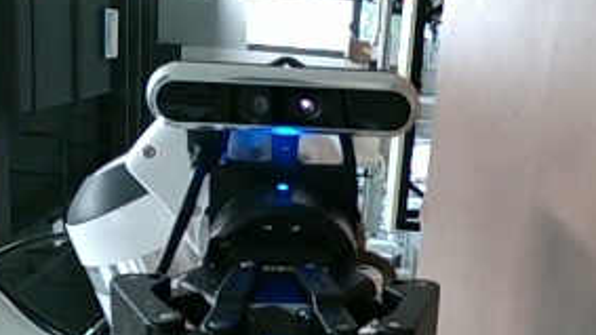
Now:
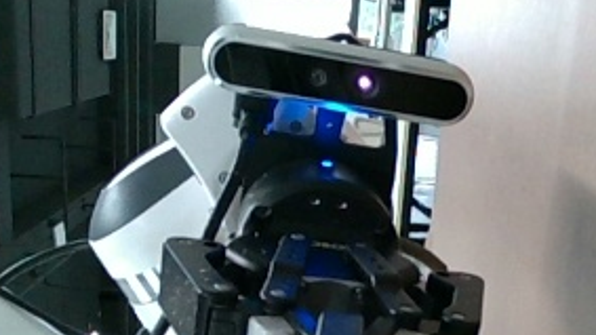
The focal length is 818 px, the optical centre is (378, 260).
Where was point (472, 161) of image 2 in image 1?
[466, 106]
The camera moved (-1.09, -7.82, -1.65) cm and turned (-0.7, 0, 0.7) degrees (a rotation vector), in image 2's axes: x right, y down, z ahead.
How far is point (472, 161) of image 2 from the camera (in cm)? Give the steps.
Match in image 1: (466, 106)
Lens distortion: small
Without the rotation = (466, 106) rotated by (0.7, 0, -0.7) degrees = (464, 95)
Parallax in y = 95 - 161 = -66 px
Pixels from centre = 95 - 260 = -165 px
Depth = (focal length * move down - pixels from centre * move ahead) / parallax = (818 * (-7.82) - (-165) * (-1.65)) / (-66) = (-6396.76 - 272.25) / (-66) = -6669.01 / (-66) = 101.0 cm
